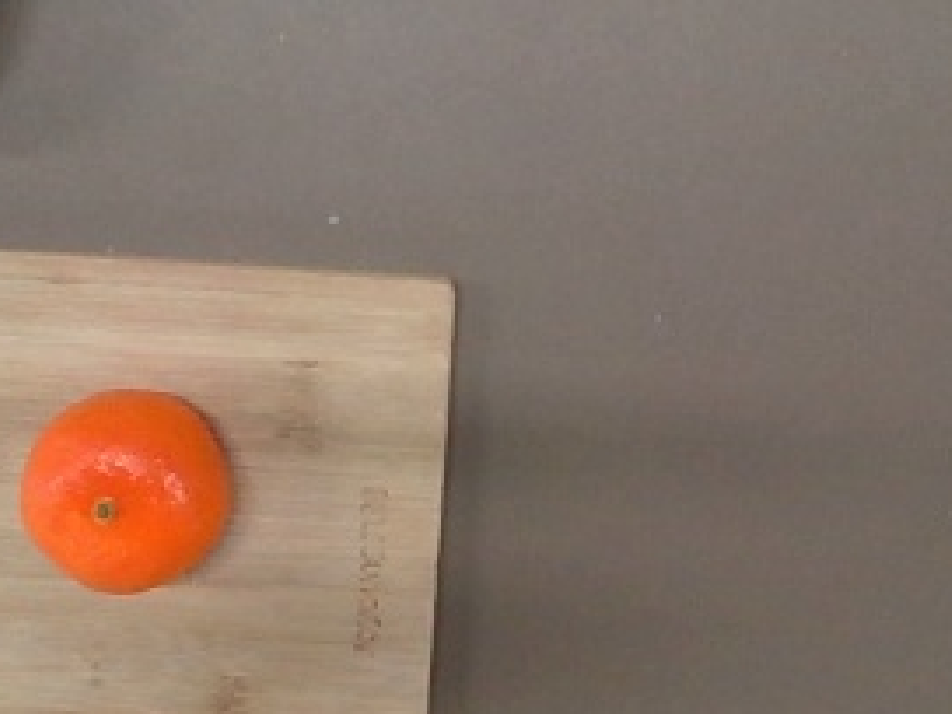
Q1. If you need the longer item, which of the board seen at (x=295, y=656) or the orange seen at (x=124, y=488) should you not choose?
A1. the orange

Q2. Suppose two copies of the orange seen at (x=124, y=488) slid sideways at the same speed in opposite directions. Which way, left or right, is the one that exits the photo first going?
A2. left

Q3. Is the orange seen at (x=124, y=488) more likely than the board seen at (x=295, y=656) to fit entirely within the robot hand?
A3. yes

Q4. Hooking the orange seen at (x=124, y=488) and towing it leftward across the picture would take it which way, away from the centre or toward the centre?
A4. away from the centre

